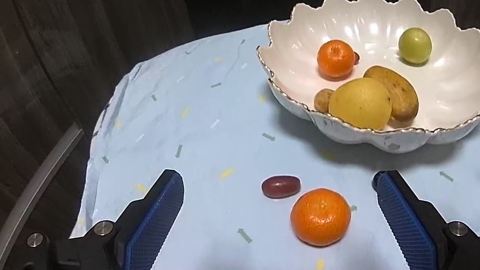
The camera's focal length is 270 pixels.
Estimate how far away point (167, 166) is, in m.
0.261
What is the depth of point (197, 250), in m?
0.192
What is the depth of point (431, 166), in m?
0.229
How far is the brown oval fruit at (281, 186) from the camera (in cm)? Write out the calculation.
Actual size ≈ 3.4 cm
Opposite edges: (261, 186), (300, 186)
Size in the image = 300 - 261 = 39 px
Depth = focal length · actual size / size in the image = 270 · 3.4 / 39 = 23.5 cm
